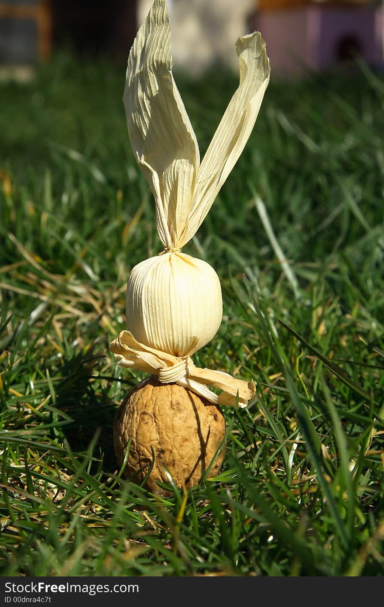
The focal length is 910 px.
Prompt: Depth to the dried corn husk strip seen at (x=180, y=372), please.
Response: 27.8 centimeters

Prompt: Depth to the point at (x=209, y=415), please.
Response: 28.3 centimeters

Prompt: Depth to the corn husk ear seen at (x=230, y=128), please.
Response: 28.5 centimeters

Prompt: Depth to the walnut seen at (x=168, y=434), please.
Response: 27.5 centimeters

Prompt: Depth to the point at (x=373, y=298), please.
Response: 38.4 centimeters

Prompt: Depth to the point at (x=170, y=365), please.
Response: 28.1 centimeters

